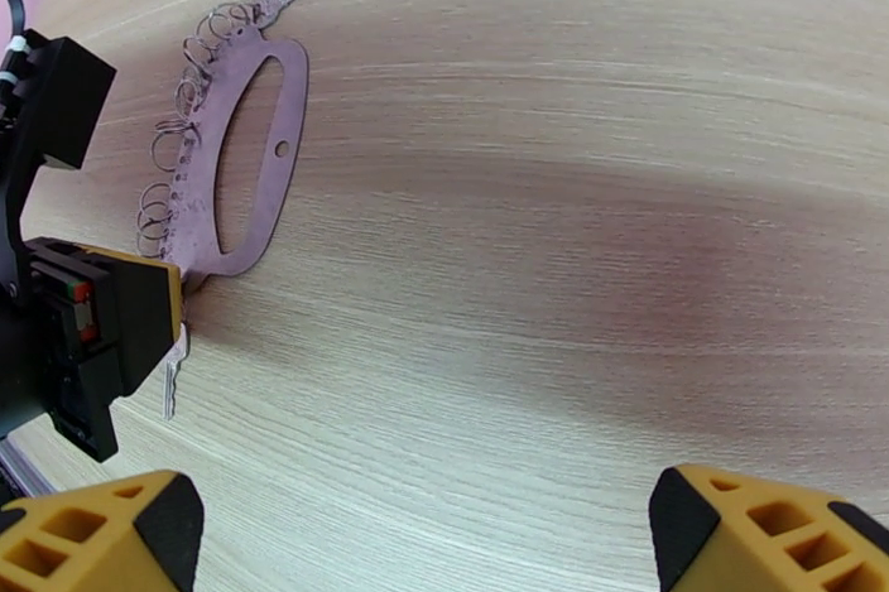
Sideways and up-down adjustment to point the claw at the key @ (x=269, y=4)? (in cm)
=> left by 8.5, up by 8.3
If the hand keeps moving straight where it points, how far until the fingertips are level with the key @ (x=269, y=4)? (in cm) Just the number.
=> 23.9
